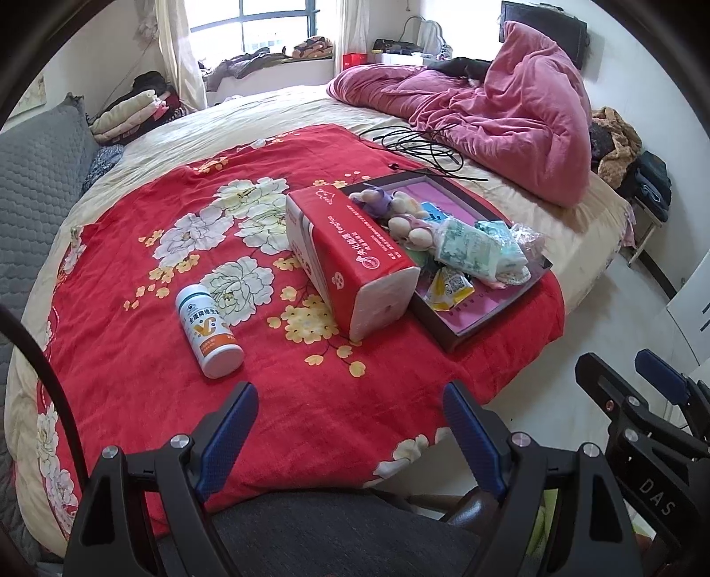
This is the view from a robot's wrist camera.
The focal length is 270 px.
Depth reading at the surface at (486, 200)? Answer: About 436mm.
Work out how far the surface at (322, 399) is from the red blanket @ (147, 311). Answer: About 282mm.
Work out which of the surface at (322, 329) and the surface at (493, 160) is closer to the camera. Answer: The surface at (322, 329).
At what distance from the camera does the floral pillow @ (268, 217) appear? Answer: This image doesn't seem to have a floral pillow in it.
Find the bottle. Give the pixel, then the depth in mm. Answer: (209, 329), 252mm
